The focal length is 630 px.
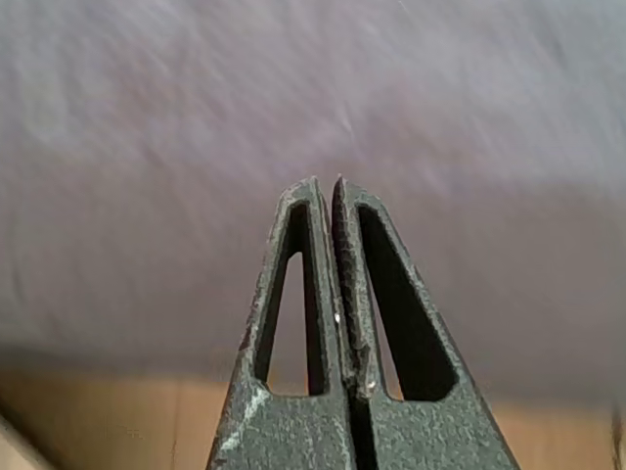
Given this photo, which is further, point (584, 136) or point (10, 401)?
point (10, 401)

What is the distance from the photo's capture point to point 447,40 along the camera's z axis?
26.5 centimetres

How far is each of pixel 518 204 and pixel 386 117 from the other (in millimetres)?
68

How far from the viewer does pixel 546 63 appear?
27.3 cm

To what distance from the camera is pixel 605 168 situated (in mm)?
277

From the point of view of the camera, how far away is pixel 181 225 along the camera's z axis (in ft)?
0.843

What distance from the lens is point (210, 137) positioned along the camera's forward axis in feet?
0.832

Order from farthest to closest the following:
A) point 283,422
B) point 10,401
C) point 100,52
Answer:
point 10,401, point 100,52, point 283,422

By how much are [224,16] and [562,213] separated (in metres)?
0.166

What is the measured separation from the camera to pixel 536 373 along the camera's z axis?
30.6cm

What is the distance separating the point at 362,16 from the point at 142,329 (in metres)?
0.166

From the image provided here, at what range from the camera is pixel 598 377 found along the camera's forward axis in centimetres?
30.9

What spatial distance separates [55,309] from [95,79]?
0.335ft

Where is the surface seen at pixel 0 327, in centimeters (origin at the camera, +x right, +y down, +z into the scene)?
(-14.1, 4.2, 27.8)

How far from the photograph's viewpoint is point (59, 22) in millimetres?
243

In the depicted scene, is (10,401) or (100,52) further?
(10,401)

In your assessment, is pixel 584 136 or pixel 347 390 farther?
pixel 584 136

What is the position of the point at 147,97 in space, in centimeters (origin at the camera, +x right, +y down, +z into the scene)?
(-6.8, -5.6, 25.0)

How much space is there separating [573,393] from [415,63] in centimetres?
17.7

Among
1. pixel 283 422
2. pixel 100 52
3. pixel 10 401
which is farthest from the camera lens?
pixel 10 401

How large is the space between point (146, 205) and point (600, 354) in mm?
216

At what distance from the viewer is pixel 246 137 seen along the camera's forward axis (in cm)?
25.6

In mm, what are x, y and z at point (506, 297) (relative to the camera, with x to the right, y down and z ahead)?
(84, 27, 284)
